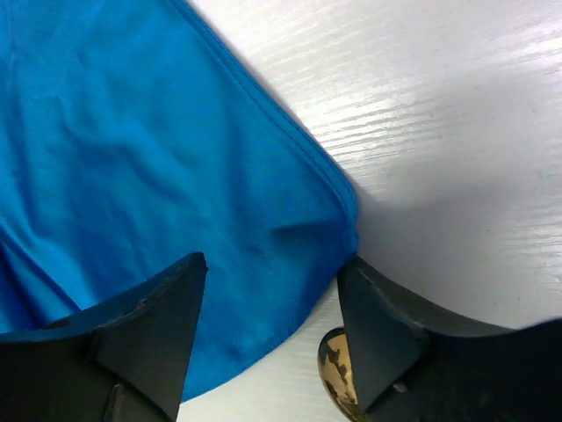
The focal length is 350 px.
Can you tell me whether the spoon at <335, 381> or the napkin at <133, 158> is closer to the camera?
The spoon.
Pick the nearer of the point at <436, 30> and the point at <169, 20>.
The point at <436, 30>.
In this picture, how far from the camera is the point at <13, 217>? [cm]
About 26.1 centimetres.
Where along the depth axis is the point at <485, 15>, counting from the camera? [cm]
About 10.6 centimetres.
